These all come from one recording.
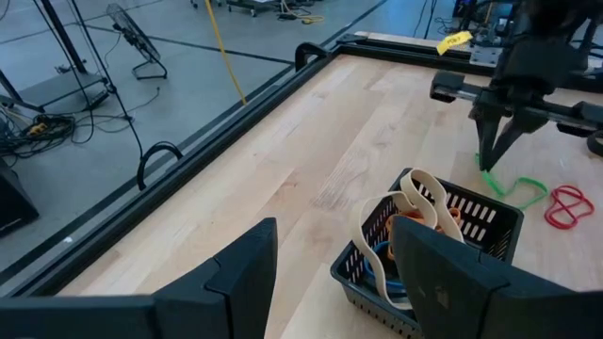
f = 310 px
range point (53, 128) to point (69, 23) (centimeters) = 175.2
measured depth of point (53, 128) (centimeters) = 204.1
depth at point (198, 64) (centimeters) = 287.4
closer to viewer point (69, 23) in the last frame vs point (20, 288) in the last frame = point (20, 288) in the last frame
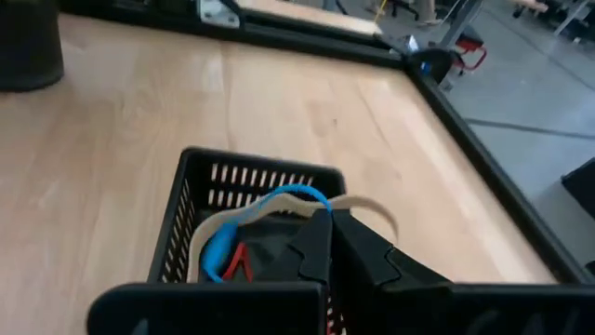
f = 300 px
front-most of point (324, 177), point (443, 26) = point (324, 177)
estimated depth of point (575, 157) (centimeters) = 243.7
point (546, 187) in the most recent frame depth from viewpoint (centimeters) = 202.2
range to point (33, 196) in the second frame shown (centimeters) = 20.1
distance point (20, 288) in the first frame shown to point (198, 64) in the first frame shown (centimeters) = 294.1
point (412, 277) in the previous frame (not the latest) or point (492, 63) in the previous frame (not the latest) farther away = point (492, 63) in the previous frame (not the latest)
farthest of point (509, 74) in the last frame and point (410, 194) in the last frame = point (509, 74) in the last frame
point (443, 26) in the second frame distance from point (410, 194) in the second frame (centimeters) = 380.2
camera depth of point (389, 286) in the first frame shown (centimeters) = 25.9
